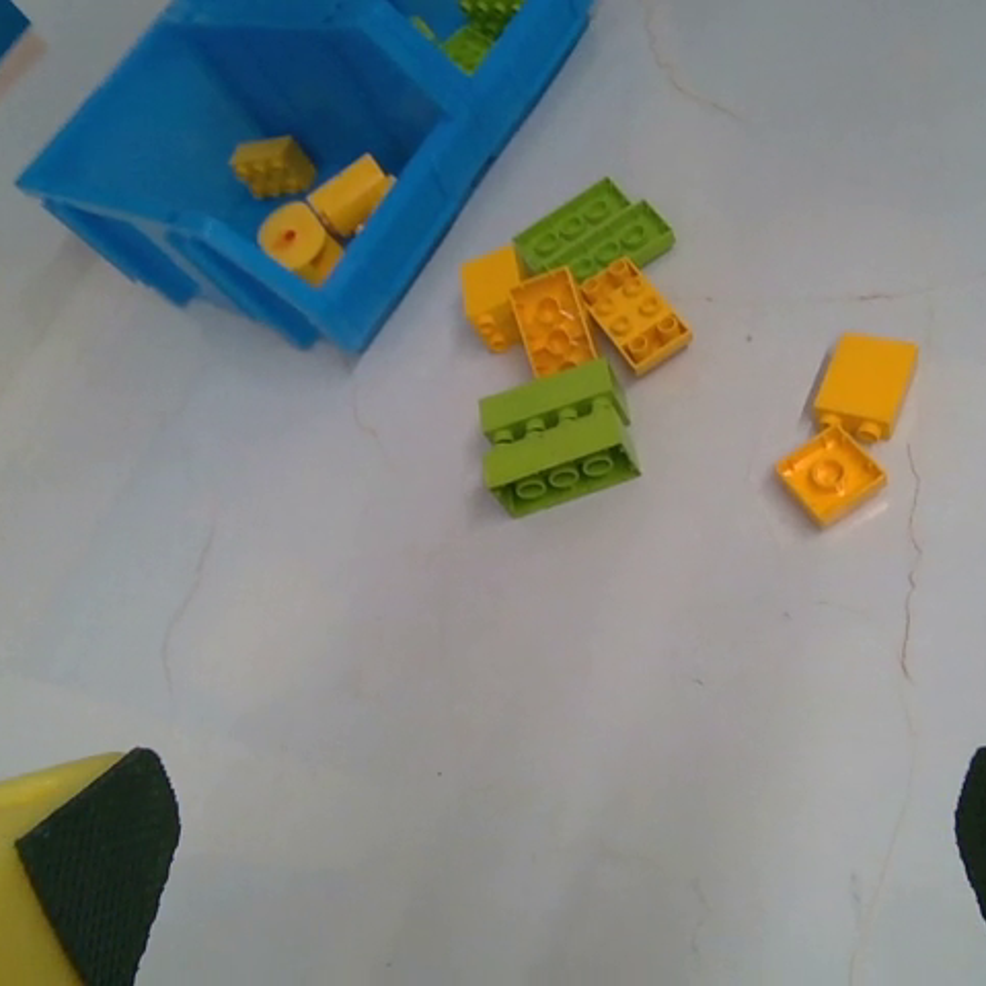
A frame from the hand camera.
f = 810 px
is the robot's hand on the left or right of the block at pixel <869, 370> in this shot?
left

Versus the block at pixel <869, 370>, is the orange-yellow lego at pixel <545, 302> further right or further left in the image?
left

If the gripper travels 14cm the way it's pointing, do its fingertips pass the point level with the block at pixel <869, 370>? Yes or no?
no

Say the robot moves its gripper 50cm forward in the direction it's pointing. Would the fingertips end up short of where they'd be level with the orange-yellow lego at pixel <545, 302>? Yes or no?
no

